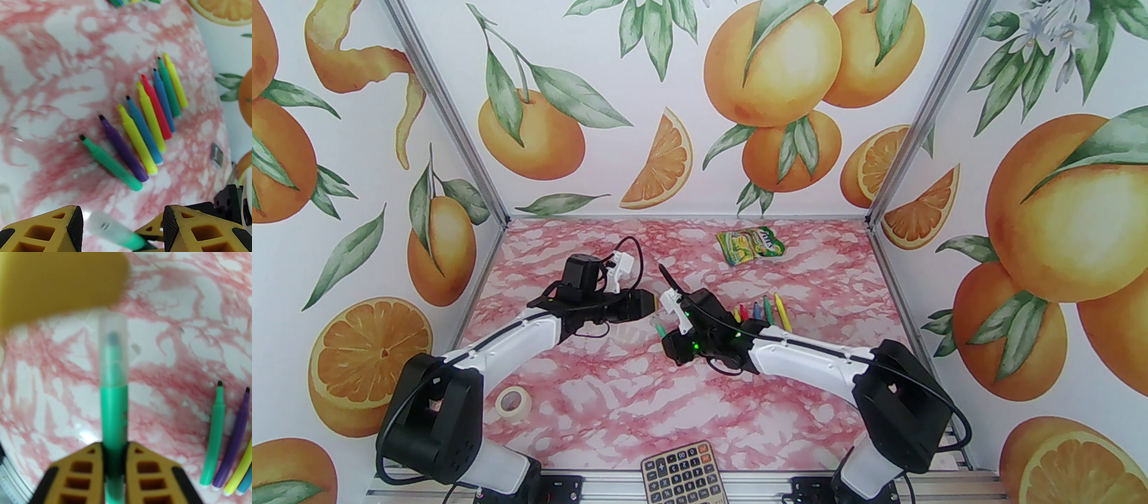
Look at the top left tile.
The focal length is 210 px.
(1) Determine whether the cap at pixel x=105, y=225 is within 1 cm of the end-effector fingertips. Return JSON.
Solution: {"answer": false}
